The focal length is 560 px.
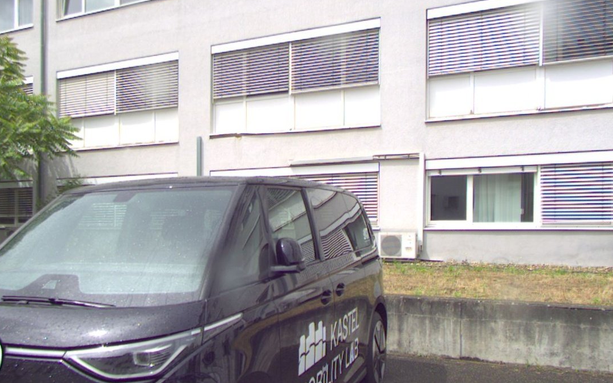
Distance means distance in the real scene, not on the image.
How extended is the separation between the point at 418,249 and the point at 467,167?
1922 millimetres

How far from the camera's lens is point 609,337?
247 inches

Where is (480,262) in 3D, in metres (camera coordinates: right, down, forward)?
(3.25, 1.33, 11.16)

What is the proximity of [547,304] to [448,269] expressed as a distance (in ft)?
12.4

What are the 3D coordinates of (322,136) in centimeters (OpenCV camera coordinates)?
(33, -119, 1323)

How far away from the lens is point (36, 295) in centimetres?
260

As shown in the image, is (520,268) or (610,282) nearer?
(610,282)

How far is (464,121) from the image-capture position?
1226cm

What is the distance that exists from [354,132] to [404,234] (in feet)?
8.20

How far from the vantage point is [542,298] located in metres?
6.79

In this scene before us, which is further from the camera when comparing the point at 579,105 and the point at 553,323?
the point at 579,105

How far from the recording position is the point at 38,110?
14.2 metres

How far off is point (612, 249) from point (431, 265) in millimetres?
3253

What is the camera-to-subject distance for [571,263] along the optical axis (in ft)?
37.3

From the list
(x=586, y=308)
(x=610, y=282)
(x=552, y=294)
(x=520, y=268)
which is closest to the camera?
(x=586, y=308)

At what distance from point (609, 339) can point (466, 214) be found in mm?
6105

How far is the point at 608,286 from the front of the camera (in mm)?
7745

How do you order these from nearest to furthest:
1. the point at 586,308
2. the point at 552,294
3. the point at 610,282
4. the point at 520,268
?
the point at 586,308
the point at 552,294
the point at 610,282
the point at 520,268

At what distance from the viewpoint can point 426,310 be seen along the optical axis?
686 cm

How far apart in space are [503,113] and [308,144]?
4116 millimetres

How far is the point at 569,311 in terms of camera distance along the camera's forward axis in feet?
21.1

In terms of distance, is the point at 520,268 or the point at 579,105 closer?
the point at 520,268

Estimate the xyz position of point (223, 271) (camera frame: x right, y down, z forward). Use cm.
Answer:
(-41, 38, 275)
